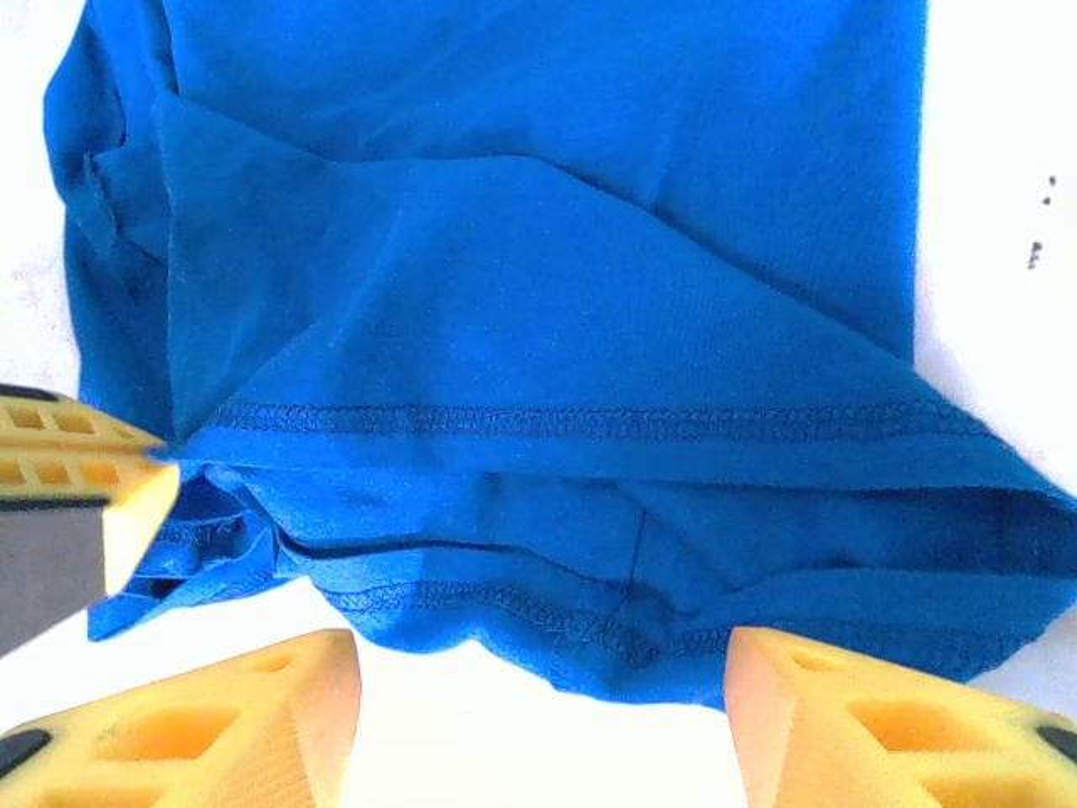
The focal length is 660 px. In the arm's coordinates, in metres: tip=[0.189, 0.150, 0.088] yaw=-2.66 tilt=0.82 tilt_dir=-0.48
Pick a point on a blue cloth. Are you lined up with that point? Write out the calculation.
Blue cloth: at (502, 307)
Going straight down, the gripper lands at: (708, 611)
Error right in the picture: about -0.048 m
Error up in the picture: about 0.079 m
Picture right, in the arm's axes = (cos(yaw), sin(yaw)) = (cos(-2.66), sin(-2.66)) = (-0.886, -0.463)
Picture up, in the arm's axes = (-sin(yaw), cos(yaw)) = (0.463, -0.886)
Move = error right * picture right + error up * picture up = -0.048 * (-0.886, -0.463) + 0.079 * (0.463, -0.886) = (0.079, -0.048) m
New position = tip + move = (0.189, 0.150) + (0.079, -0.048) = (0.268, 0.102) m
Distance to move = sqrt(0.079^2 + (-0.048)^2) = 0.092 m
Lined up (within 0.02 m)? 0.092 >= 0.02, so no
